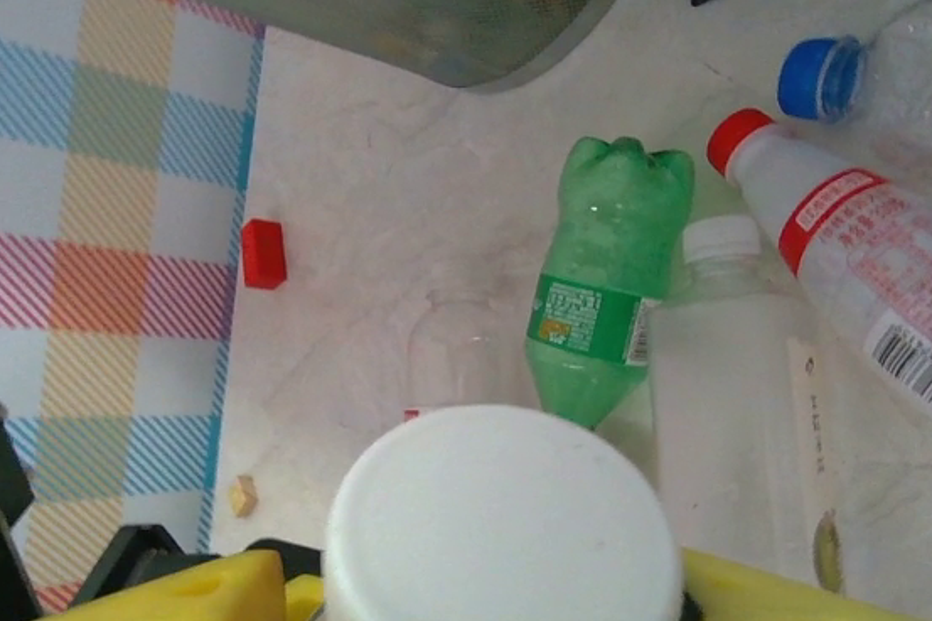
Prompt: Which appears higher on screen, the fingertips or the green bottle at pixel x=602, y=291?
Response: The green bottle at pixel x=602, y=291 is higher in the image.

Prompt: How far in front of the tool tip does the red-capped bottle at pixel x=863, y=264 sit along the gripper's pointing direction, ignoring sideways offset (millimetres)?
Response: 140 millimetres more.

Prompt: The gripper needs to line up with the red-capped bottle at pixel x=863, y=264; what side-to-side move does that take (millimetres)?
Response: Should be 136 millimetres to the right.

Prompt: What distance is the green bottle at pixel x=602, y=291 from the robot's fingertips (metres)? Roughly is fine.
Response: Close to 0.22 metres.

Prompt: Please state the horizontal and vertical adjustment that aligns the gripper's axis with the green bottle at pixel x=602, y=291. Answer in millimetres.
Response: The in-plane displacement from the gripper axis to the green bottle at pixel x=602, y=291 amounts to 65 millimetres to the right and 41 millimetres down.

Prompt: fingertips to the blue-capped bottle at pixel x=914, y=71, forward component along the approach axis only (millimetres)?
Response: Roughly 164 millimetres.

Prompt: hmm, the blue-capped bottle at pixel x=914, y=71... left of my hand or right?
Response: I'm going with right.

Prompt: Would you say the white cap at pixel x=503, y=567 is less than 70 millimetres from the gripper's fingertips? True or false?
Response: true

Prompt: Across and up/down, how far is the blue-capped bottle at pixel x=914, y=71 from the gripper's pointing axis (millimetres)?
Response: Go 150 millimetres to the right and 54 millimetres up.

